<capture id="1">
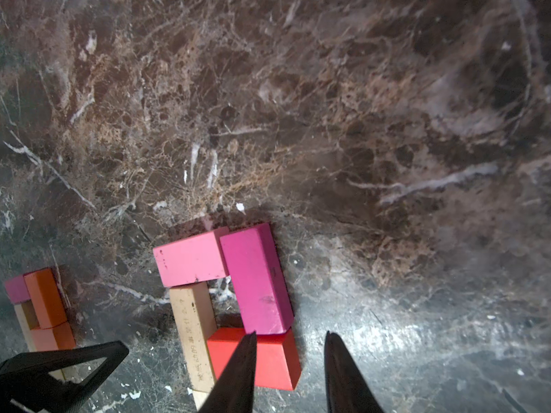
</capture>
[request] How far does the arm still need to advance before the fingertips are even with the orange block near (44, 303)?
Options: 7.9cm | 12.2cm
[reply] 12.2cm
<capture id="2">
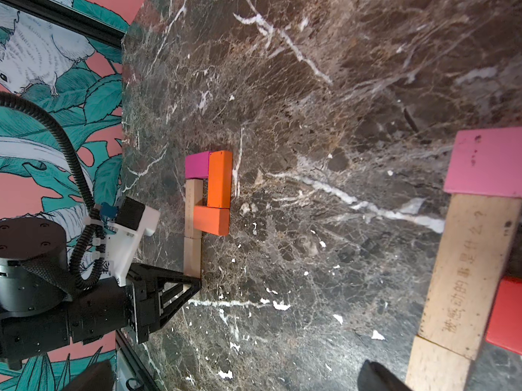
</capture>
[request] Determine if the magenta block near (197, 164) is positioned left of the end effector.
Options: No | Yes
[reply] Yes
